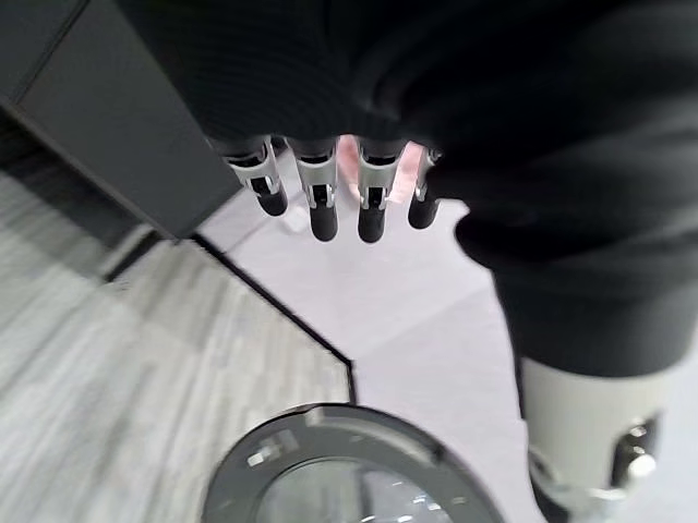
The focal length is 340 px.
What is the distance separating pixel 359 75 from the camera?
0.06 m

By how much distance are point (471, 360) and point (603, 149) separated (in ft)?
4.06

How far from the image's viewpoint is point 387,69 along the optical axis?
0.06 meters

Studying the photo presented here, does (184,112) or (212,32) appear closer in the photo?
(212,32)

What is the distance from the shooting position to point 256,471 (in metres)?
0.38

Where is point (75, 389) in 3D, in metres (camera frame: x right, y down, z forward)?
(-0.545, 0.206, 0.657)

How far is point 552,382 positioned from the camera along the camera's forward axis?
0.247ft

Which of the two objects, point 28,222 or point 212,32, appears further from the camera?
point 28,222

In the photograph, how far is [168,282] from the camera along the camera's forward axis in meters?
0.96

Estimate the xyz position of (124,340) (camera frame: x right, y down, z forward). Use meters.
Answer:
(-0.537, 0.132, 0.787)

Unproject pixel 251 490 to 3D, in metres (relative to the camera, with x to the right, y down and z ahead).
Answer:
(-0.118, 0.232, 0.381)

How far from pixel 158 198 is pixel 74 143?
5.63 inches

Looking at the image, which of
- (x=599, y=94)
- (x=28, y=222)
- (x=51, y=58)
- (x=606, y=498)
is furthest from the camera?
(x=28, y=222)

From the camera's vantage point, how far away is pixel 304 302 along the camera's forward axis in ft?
4.45

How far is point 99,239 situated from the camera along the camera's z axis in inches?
33.75

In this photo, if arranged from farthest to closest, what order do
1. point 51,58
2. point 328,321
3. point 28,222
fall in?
point 328,321, point 28,222, point 51,58

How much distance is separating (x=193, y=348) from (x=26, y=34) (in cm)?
70.3

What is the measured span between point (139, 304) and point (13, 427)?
362 millimetres

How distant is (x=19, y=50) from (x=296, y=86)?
68.2cm

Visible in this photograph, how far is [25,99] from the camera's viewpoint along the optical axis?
509 mm

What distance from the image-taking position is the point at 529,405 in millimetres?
87

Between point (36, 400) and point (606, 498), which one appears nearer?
point (606, 498)

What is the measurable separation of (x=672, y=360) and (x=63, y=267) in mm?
993
